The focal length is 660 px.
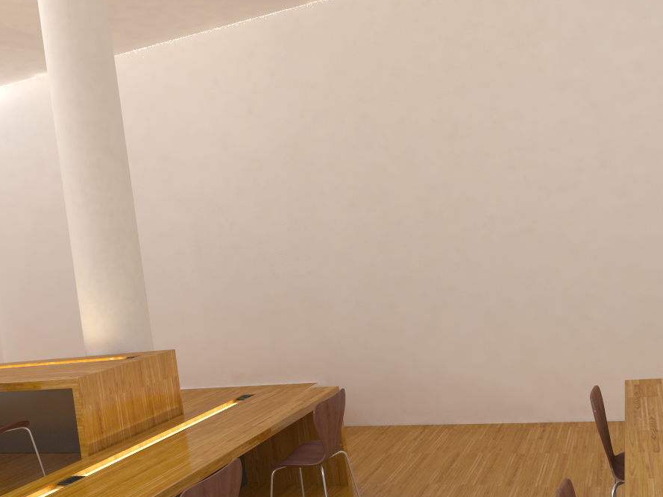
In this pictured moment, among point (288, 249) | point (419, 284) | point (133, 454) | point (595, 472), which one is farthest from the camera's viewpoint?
point (288, 249)

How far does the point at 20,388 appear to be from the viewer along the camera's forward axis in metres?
3.38

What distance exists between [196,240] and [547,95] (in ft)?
10.4

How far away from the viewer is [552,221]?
15.4ft

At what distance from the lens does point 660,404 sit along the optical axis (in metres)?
2.75

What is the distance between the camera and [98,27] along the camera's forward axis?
430 centimetres

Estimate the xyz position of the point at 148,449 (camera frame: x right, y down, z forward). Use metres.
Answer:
(-0.87, 0.96, 3.16)

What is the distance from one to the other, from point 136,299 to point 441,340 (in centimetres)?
229

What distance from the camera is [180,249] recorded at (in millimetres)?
6022

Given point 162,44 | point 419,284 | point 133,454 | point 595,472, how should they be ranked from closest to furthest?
point 133,454, point 595,472, point 419,284, point 162,44

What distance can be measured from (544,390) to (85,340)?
10.5 feet

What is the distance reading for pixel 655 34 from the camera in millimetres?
4386

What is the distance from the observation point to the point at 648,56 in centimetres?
441

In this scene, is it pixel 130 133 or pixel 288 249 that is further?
pixel 130 133

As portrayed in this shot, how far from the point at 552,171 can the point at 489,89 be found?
75 centimetres

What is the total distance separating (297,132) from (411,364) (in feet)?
6.91

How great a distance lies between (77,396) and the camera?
3.22m

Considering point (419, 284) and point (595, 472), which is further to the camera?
point (419, 284)

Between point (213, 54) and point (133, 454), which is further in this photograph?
point (213, 54)

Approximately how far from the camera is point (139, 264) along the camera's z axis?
14.3 feet

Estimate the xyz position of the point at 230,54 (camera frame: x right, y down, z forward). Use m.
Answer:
(-0.87, -1.68, 5.72)

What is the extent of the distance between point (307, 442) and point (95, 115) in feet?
7.96

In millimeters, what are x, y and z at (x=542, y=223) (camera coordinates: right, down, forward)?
(1512, -176, 4730)
